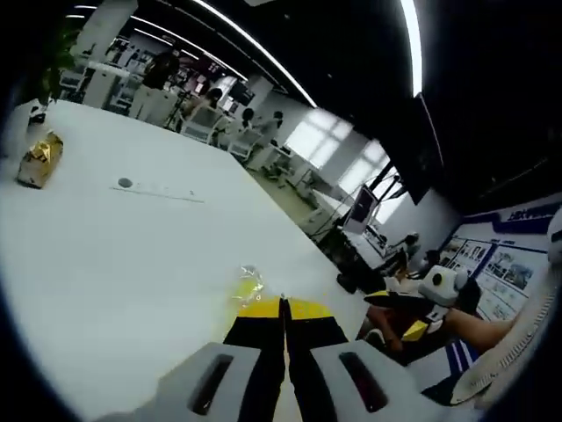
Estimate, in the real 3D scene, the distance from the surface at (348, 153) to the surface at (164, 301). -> Roughly 204.8 inches.
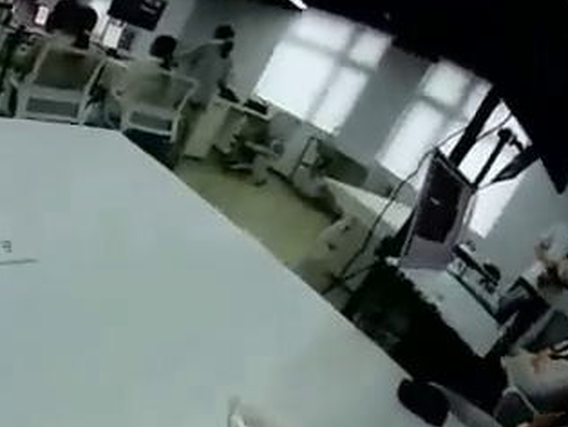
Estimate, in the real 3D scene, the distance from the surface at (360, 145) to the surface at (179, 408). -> Roughly 188.2 inches.
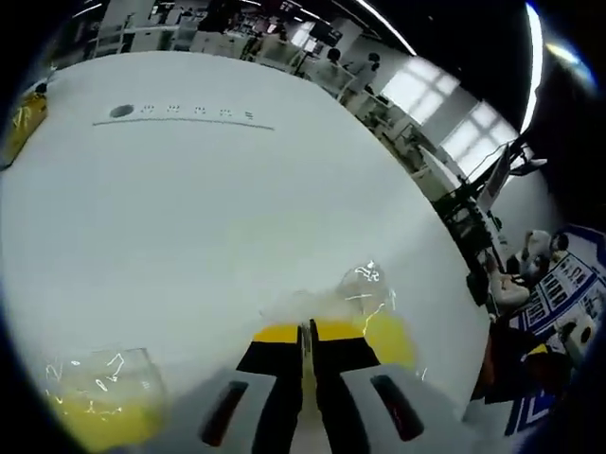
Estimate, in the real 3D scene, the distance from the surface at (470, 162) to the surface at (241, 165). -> Roughly 183.6 inches.
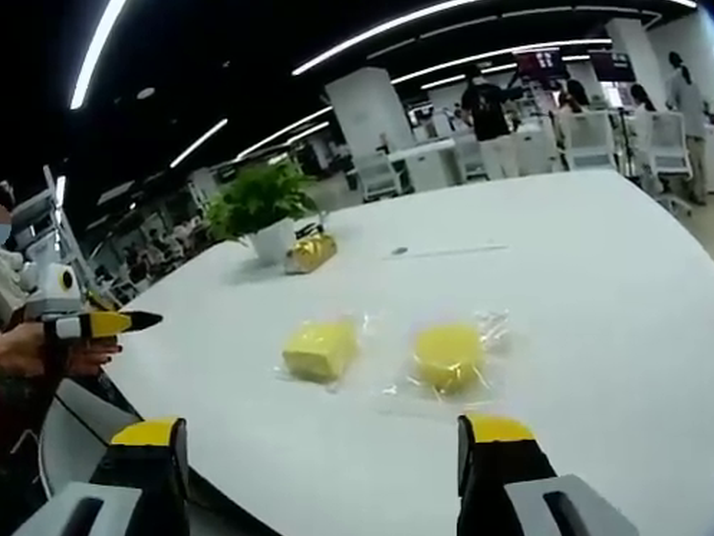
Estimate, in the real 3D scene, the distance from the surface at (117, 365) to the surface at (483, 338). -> Roughly 37.6 inches.
